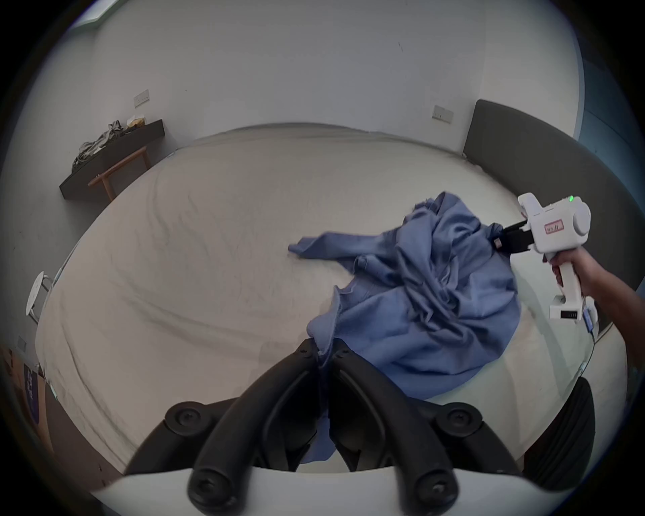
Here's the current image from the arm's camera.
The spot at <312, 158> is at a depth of 22.2 in.
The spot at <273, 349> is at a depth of 7.3 in.
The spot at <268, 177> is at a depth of 17.9 in.
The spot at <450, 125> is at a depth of 37.6 in.
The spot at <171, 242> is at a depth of 11.1 in.
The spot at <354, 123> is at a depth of 40.3 in.
